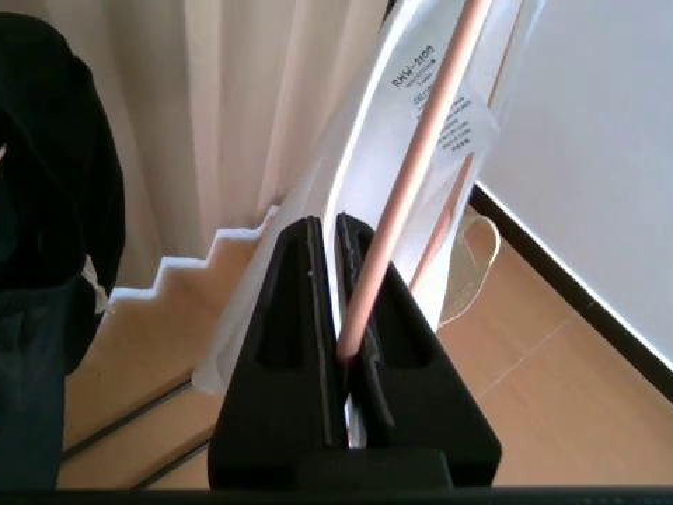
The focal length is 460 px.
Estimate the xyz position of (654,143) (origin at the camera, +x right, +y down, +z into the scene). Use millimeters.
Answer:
(779, -268, 1196)

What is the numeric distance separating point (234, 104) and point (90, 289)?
0.688 m

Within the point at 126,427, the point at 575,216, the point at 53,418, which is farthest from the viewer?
the point at 575,216

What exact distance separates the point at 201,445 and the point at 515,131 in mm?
1298

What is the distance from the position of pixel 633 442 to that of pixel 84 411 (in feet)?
5.079

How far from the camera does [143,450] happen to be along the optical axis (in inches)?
44.10

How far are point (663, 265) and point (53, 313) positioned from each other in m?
1.484

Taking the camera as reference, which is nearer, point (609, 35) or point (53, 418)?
point (53, 418)

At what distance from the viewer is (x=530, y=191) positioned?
1535mm

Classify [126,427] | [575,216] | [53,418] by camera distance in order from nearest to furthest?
[53,418], [126,427], [575,216]

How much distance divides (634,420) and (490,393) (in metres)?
0.438

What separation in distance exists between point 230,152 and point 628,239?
3.733 feet

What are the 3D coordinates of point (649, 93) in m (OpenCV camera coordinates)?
(0.740, -0.379, 1.151)

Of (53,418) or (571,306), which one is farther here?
(571,306)

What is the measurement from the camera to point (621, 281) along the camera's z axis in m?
1.445

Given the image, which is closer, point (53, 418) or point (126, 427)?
point (53, 418)

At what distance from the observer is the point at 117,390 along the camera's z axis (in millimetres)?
1188

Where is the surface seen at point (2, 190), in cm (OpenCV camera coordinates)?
(-28.4, -5.3, 35.9)

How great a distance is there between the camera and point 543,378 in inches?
57.69

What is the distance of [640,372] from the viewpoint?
1.533 meters

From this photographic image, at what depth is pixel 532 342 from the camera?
152.8 centimetres

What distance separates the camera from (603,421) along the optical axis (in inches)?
55.97

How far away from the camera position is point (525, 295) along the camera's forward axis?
5.349 ft
